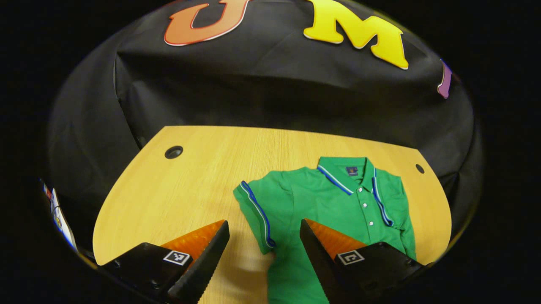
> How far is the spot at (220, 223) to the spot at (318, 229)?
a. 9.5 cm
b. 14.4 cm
a
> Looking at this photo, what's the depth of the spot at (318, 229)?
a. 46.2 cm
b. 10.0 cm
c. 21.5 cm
b
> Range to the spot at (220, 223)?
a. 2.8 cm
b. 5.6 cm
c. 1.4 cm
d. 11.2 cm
d
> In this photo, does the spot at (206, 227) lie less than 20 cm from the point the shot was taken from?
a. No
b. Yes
b
